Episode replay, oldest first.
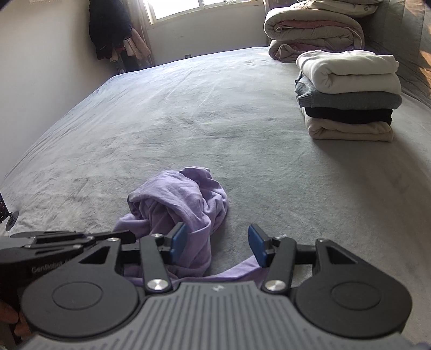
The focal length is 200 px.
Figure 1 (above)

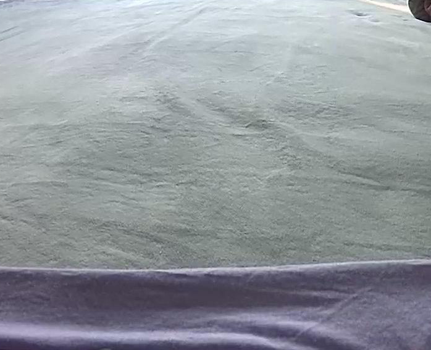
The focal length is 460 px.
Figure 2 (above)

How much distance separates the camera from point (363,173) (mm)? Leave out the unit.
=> 261
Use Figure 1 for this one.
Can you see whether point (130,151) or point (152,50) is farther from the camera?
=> point (152,50)
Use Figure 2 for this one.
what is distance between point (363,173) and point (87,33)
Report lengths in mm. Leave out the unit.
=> 611
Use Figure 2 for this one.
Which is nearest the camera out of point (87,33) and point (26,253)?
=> point (26,253)
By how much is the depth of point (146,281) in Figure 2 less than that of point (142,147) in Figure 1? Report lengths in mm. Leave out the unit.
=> 274
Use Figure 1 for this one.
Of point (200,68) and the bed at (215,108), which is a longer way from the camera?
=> point (200,68)
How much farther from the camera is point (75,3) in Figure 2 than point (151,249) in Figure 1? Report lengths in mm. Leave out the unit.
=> 1135
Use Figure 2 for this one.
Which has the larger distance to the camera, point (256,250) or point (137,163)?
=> point (137,163)
